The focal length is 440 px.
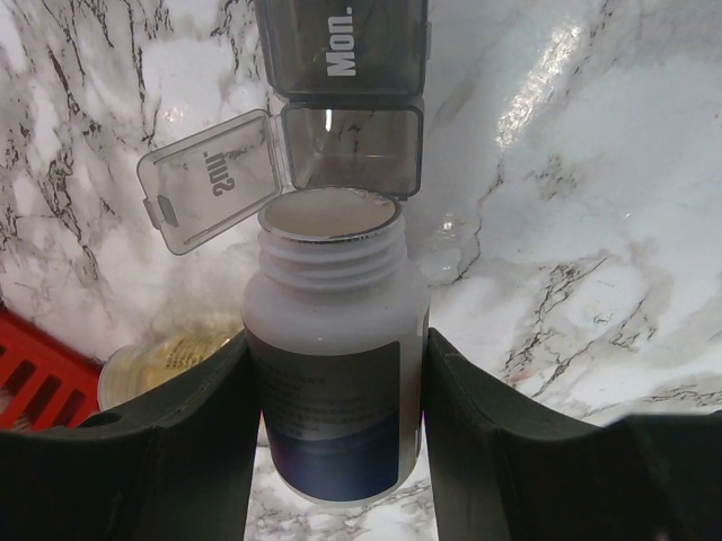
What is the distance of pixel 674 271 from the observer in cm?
15.9

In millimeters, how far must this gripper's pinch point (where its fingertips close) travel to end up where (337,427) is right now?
43

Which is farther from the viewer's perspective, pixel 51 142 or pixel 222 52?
pixel 51 142

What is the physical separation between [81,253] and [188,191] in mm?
123

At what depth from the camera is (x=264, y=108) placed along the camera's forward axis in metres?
0.140

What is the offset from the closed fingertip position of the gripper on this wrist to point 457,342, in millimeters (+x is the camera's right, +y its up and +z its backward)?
(49, -11, -51)

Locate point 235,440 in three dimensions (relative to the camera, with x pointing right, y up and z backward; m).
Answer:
(-0.029, -0.037, -0.098)

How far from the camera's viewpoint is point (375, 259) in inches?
3.89

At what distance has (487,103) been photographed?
12.9 centimetres

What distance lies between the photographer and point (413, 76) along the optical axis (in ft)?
0.349

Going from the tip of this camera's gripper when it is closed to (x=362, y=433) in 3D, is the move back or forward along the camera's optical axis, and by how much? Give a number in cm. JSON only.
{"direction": "back", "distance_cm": 3.6}

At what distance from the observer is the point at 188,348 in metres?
0.195

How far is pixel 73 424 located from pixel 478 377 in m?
0.229

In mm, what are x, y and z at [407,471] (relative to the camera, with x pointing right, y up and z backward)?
(13, -59, -132)

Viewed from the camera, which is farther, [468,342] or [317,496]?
[468,342]

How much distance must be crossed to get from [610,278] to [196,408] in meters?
0.152

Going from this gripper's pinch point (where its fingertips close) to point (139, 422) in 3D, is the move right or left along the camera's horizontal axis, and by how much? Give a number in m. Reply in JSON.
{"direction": "left", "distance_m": 0.030}

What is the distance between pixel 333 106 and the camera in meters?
0.114

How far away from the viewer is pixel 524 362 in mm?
203

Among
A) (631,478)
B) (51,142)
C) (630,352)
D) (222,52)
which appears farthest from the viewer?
(630,352)

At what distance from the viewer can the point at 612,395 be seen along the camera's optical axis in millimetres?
210

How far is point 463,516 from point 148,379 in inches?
6.57

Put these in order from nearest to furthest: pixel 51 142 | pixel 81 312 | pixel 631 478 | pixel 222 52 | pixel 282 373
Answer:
pixel 631 478
pixel 282 373
pixel 222 52
pixel 51 142
pixel 81 312

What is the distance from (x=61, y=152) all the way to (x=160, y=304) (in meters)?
0.080

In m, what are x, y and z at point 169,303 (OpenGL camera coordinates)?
(-0.093, -0.013, -0.211)

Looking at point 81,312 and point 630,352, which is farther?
point 81,312
